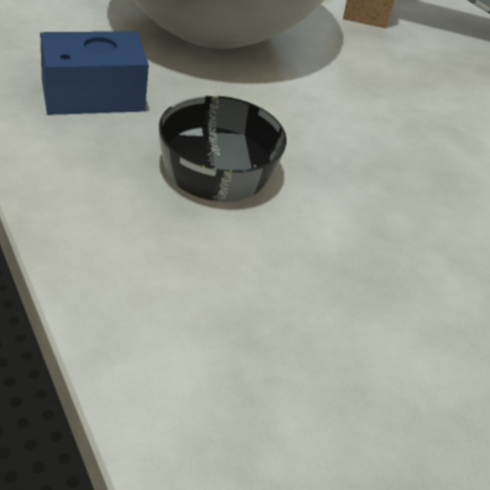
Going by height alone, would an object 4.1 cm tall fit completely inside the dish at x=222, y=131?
Nope.

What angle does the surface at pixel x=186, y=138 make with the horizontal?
Approximately 1°.

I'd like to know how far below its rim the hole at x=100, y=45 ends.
Approximately 0.3 cm.

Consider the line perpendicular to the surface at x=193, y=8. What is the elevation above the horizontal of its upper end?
Approximately 19°.

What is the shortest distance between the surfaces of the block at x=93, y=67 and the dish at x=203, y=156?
Approximately 3.1 cm.

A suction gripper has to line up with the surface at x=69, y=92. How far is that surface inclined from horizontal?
Approximately 90°.

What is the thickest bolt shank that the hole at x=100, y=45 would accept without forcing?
Approximately 2.0 cm.

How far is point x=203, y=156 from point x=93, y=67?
Approximately 8.4 cm.

